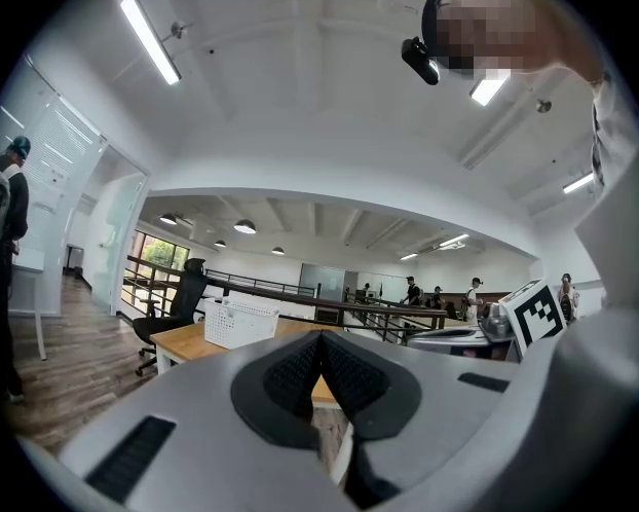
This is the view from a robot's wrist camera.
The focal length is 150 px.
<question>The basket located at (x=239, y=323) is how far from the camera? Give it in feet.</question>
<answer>2.1</answer>
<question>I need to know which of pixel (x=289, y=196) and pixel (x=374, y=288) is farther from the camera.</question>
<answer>pixel (x=374, y=288)</answer>
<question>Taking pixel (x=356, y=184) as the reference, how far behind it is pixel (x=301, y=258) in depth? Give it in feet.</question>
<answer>16.3</answer>
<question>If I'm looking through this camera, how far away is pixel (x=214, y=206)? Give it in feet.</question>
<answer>16.5</answer>
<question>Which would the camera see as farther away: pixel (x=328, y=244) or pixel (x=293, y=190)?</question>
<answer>pixel (x=328, y=244)</answer>
